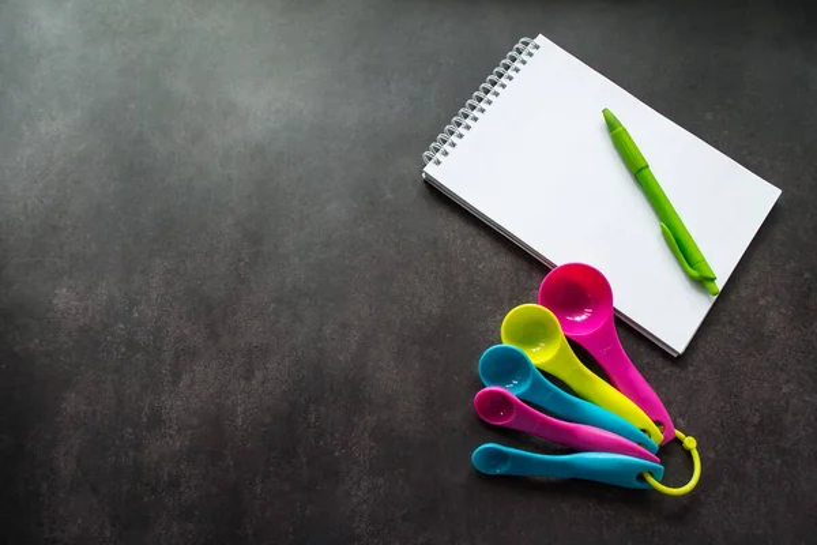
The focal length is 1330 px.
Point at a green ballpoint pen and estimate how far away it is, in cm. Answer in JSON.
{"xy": [662, 207], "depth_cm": 87.0}
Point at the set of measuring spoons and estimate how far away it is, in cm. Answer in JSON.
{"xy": [586, 421], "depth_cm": 82.4}
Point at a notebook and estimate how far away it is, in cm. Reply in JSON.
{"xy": [591, 188], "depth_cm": 88.5}
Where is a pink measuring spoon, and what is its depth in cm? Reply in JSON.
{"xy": [550, 427], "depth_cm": 81.6}
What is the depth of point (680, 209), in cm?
87.9
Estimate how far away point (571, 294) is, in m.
0.848
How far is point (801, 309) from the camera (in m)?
0.861
